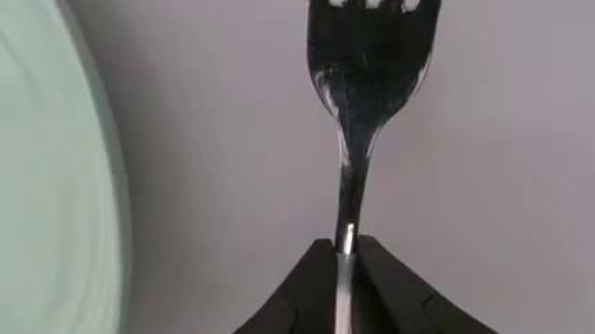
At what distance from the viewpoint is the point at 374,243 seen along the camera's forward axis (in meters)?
0.102

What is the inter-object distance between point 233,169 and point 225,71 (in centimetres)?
3.0

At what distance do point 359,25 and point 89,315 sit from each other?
128 millimetres

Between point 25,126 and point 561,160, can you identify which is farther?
point 25,126

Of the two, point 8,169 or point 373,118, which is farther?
point 8,169

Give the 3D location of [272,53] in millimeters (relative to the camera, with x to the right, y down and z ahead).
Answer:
(-7, -33, 133)

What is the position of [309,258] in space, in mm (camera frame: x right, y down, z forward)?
(3, 19, 91)

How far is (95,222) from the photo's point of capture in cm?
14.5

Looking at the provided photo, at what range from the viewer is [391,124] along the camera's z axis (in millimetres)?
129

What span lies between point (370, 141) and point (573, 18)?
6.5 centimetres

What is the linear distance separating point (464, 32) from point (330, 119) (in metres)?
0.043

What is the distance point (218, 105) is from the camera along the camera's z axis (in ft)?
0.455

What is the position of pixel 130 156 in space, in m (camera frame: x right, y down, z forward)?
(-0.055, -0.003, 0.147)

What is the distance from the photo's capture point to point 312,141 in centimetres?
13.4

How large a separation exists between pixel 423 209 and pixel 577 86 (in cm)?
5.1

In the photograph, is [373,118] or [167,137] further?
[167,137]

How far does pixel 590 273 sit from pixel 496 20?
0.074m

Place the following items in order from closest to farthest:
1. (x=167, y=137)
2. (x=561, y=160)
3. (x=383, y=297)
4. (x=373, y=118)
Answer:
(x=383, y=297)
(x=373, y=118)
(x=561, y=160)
(x=167, y=137)

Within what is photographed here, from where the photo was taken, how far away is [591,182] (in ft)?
0.393

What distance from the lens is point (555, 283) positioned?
0.125 metres

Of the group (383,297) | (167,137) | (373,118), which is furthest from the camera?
(167,137)

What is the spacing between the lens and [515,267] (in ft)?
0.416

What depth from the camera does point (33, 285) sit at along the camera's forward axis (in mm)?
158
